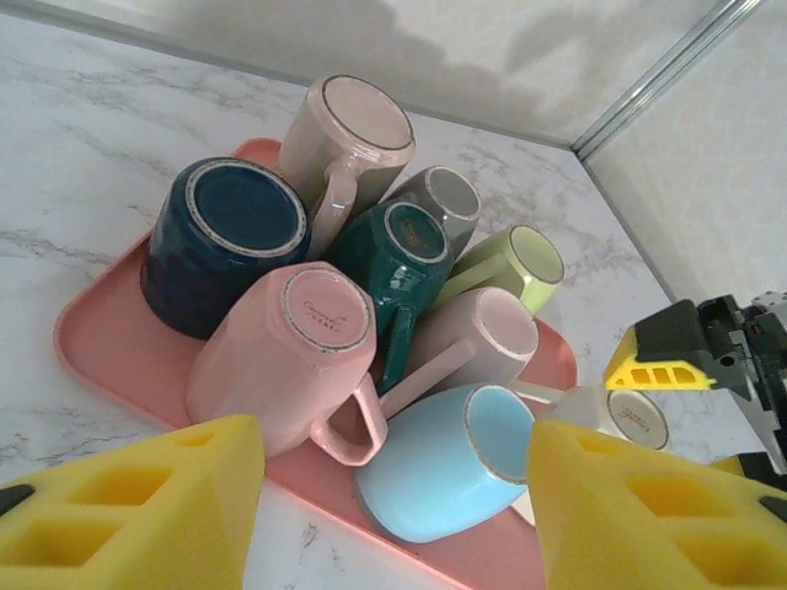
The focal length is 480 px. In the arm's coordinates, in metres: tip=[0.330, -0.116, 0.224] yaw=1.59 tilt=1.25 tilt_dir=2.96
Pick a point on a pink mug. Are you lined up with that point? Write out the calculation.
Pink mug: at (288, 357)
Spot straight below the gripper: (184, 578)
Offset right in the picture ≈ 0.004 m
Offset up in the picture ≈ 0.075 m
Picture right, in the arm's axes = (cos(yaw), sin(yaw)) = (cos(1.59), sin(1.59)) = (-0.019, 1.000)
Picture up, in the arm's axes = (-sin(yaw), cos(yaw)) = (-1.000, -0.019)
Move = offset right × picture right + offset up × picture up = 0.004 × (-0.019, 1.000) + 0.075 × (-1.000, -0.019) = (-0.075, 0.003) m
Goal = tip + move = (0.330, -0.116) + (-0.075, 0.003) = (0.255, -0.113) m
Distance to move = √((-0.075)² + 0.003²) = 0.075 m
Lined up (within 0.02 m)? 0.075 ≥ 0.02, so no
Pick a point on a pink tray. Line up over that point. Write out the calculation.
Pink tray: at (113, 344)
Spot straight below the gripper: (184, 578)
Offset right in the picture ≈ -0.072 m
Offset up in the picture ≈ 0.112 m
Picture right, in the arm's axes = (cos(yaw), sin(yaw)) = (cos(1.59), sin(1.59)) = (-0.019, 1.000)
Picture up, in the arm's axes = (-sin(yaw), cos(yaw)) = (-1.000, -0.019)
Move = offset right × picture right + offset up × picture up = -0.072 × (-0.019, 1.000) + 0.112 × (-1.000, -0.019) = (-0.111, -0.074) m
Goal = tip + move = (0.330, -0.116) + (-0.111, -0.074) = (0.219, -0.190) m
Distance to move = √((-0.111)² + (-0.074)²) = 0.133 m
Lined up already (within 0.02 m)? 0.133 ≥ 0.02, so no
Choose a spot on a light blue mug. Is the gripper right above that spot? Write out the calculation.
Light blue mug: at (449, 467)
Spot straight below the gripper: (184, 578)
Offset right in the picture ≈ 0.105 m
Offset up in the picture ≈ 0.050 m
Picture right, in the arm's axes = (cos(yaw), sin(yaw)) = (cos(1.59), sin(1.59)) = (-0.019, 1.000)
Picture up, in the arm's axes = (-sin(yaw), cos(yaw)) = (-1.000, -0.019)
Move = offset right × picture right + offset up × picture up = 0.105 × (-0.019, 1.000) + 0.050 × (-1.000, -0.019) = (-0.052, 0.104) m
Goal = tip + move = (0.330, -0.116) + (-0.052, 0.104) = (0.278, -0.012) m
Distance to move = √((-0.052)² + 0.104²) = 0.116 m
Lined up (within 0.02 m)? 0.116 ≥ 0.02, so no
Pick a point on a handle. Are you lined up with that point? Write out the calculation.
Handle: at (351, 454)
Spot straight below the gripper: (184, 578)
Offset right in the picture ≈ 0.076 m
Offset up in the picture ≈ 0.072 m
Picture right, in the arm's axes = (cos(yaw), sin(yaw)) = (cos(1.59), sin(1.59)) = (-0.019, 1.000)
Picture up, in the arm's axes = (-sin(yaw), cos(yaw)) = (-1.000, -0.019)
Move = offset right × picture right + offset up × picture up = 0.076 × (-0.019, 1.000) + 0.072 × (-1.000, -0.019) = (-0.073, 0.075) m
Goal = tip + move = (0.330, -0.116) + (-0.073, 0.075) = (0.257, -0.041) m
Distance to move = √((-0.073)² + 0.075²) = 0.105 m
Lined up (within 0.02 m)? 0.105 ≥ 0.02, so no
